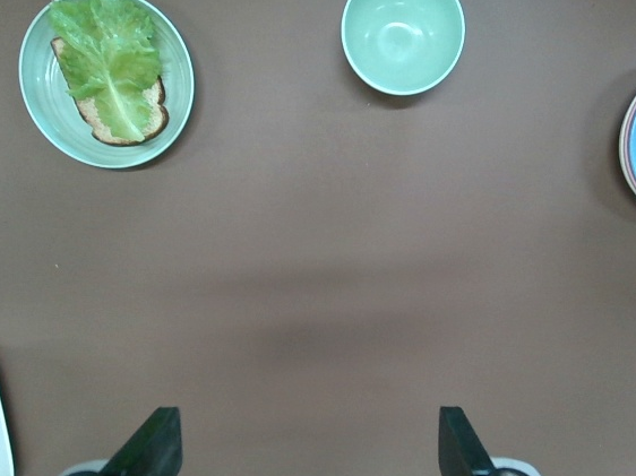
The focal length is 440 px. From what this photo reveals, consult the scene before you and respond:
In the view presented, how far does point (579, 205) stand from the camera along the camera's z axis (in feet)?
1.790

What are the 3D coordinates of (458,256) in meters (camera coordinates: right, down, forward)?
(0.182, 0.024, 0.559)

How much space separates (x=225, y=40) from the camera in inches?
21.10

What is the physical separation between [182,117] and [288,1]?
0.185m

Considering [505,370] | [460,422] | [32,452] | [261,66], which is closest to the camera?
[460,422]

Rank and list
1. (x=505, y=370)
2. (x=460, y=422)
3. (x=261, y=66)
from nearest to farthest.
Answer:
1. (x=460, y=422)
2. (x=261, y=66)
3. (x=505, y=370)

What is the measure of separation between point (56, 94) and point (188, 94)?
15.9cm

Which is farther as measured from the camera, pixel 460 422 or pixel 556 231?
pixel 556 231

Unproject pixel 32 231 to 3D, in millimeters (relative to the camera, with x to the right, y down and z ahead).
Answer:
(-365, -8, 574)

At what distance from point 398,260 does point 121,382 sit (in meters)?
0.408

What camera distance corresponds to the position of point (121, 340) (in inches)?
23.23

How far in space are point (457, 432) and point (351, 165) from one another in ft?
1.471

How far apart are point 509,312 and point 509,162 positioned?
197 mm

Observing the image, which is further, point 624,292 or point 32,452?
point 32,452

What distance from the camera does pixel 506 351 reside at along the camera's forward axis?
57.4 centimetres

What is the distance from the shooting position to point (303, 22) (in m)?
0.530

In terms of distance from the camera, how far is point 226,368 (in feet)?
1.933

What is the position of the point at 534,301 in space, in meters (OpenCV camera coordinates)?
(0.287, 0.084, 0.564)

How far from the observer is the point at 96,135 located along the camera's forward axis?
53.6 cm

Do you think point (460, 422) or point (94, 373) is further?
point (94, 373)

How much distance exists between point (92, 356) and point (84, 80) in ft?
1.149

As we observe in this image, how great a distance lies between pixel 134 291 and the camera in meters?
0.580

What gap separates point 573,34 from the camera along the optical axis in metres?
0.520
